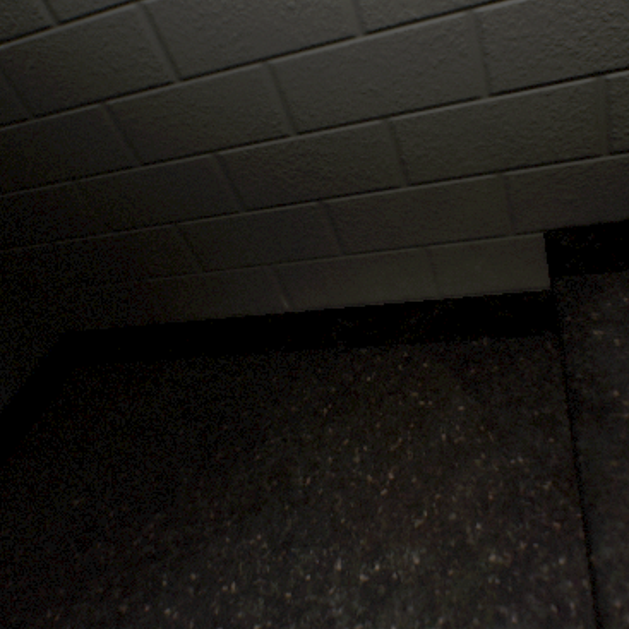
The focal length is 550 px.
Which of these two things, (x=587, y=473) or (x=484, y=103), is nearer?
(x=587, y=473)

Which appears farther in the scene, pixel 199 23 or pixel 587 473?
pixel 199 23

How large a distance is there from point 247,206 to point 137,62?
0.39 m

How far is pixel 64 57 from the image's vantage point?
1.12m

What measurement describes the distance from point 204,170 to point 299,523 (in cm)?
76

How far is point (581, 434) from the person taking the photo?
2.66 feet

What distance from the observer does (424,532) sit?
989 millimetres

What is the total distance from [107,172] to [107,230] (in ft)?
0.64

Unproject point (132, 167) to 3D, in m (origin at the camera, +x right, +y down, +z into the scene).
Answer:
(-0.43, -0.36, 1.29)

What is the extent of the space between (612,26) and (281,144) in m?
0.67

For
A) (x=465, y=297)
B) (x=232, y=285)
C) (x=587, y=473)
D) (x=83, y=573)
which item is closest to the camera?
(x=587, y=473)

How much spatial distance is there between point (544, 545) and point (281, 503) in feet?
1.56

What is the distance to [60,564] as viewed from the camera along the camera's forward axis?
4.01 ft

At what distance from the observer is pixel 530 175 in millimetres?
1051

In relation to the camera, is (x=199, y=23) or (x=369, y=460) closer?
(x=199, y=23)

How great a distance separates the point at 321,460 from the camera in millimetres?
1163

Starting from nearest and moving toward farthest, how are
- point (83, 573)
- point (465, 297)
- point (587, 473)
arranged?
1. point (587, 473)
2. point (83, 573)
3. point (465, 297)

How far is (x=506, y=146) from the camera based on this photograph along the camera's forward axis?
1.02 m

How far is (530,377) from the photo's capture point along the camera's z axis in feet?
3.65

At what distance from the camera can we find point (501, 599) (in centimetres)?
88

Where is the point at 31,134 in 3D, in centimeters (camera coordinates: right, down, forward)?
(-66, -43, 129)

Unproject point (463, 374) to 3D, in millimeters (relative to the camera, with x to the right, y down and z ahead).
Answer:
(319, 118, 1177)

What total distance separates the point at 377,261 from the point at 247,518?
23.9 inches
